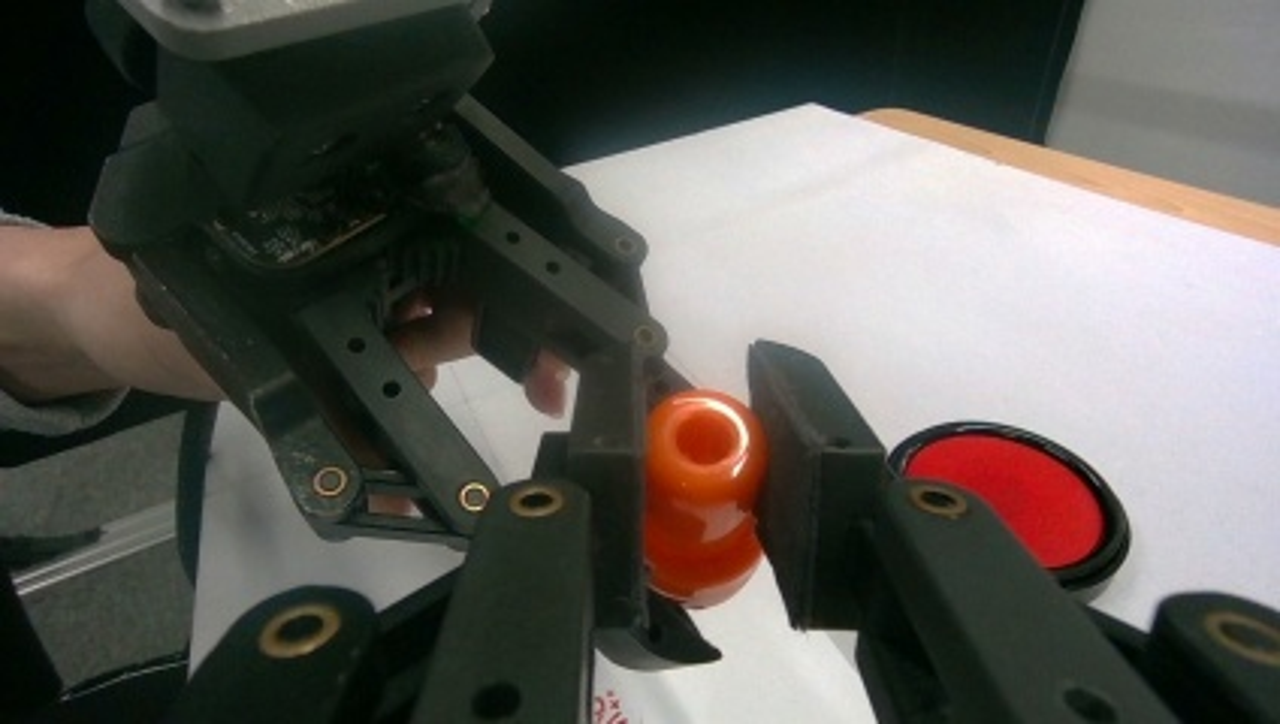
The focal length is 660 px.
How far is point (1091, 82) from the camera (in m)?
1.420
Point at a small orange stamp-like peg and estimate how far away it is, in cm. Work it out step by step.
Location: (707, 447)
Edges: (706, 390), (706, 604)
Apparent size = 604 - 390 = 214 px
Real size ≈ 3.1 cm
Distance from the camera = focal length · real size / apparent size = 660 · 3.1 / 214 = 9.6 cm
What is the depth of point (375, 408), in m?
0.107
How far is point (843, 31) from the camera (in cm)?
95.5
